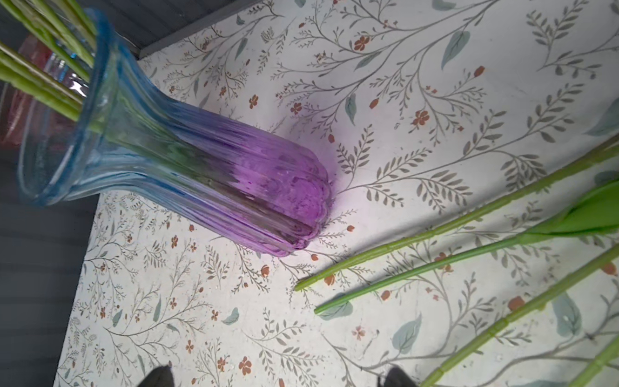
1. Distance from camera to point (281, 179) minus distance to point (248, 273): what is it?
About -96 mm.
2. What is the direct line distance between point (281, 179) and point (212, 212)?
About 59 mm.
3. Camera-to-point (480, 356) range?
About 221 mm.
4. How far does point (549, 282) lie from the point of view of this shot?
About 213 mm.
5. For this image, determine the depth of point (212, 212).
About 217 mm.
